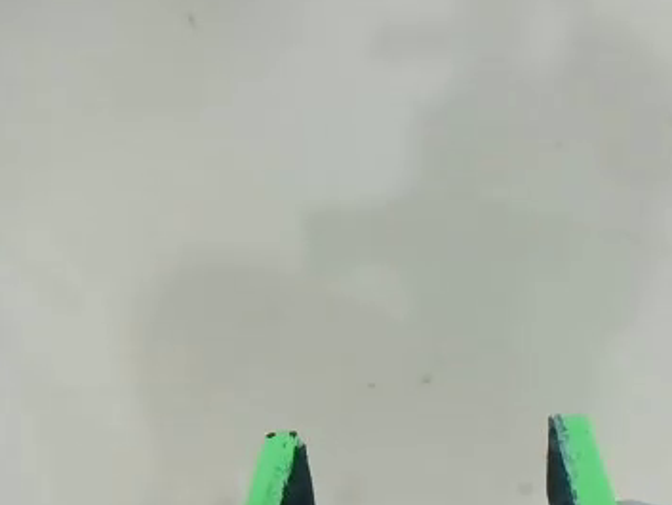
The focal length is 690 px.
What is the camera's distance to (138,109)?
298 millimetres

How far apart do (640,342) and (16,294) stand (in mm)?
311

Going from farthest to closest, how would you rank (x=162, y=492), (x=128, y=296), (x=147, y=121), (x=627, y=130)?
(x=162, y=492), (x=128, y=296), (x=147, y=121), (x=627, y=130)

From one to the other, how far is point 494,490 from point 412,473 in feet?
0.143

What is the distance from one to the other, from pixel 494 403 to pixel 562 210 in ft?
0.320

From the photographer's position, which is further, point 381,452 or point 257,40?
point 381,452

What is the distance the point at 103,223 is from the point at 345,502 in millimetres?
185

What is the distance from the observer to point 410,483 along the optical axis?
0.335m

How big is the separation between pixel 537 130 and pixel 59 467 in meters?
0.308

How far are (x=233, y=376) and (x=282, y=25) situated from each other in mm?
164

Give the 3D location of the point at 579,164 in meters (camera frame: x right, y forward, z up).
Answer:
(0.104, 0.282, 0.039)

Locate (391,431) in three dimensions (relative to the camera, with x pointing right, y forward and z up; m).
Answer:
(0.026, 0.327, -0.087)

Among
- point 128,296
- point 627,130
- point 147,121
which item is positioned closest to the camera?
point 627,130

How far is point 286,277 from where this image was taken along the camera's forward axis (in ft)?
1.022

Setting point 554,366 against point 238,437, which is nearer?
point 554,366

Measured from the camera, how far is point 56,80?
0.980 ft

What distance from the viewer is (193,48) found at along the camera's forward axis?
0.288m

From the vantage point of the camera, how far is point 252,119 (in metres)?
0.294

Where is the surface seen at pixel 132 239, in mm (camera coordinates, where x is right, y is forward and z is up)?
(-96, 315, 7)

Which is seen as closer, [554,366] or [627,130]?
[627,130]

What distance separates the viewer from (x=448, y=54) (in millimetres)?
277

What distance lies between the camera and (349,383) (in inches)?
12.72

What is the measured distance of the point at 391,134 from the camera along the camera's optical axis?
0.289 metres
